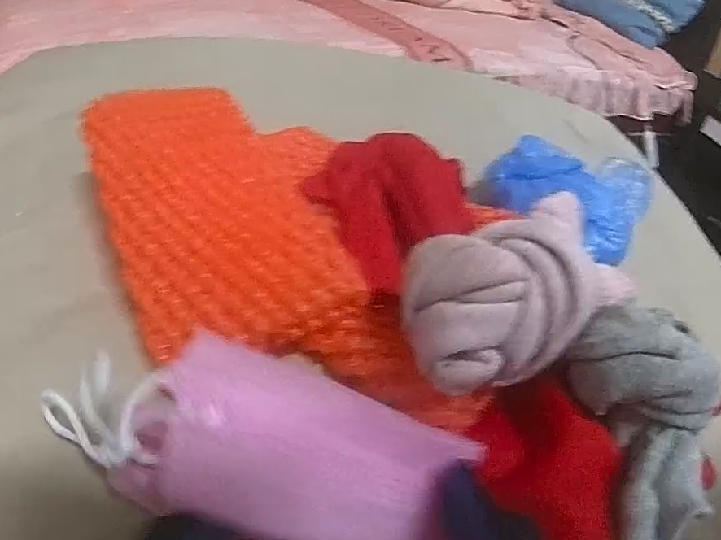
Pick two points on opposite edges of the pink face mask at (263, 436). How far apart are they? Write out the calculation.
Actual size ≈ 4.1 cm
Opposite edges: (237, 532), (285, 361)
Size in pixels = sqrt((285 - 237)^2 + (532 - 361)^2) = 178 px
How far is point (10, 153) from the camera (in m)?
0.21
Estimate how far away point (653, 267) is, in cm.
23.6
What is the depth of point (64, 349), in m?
0.14
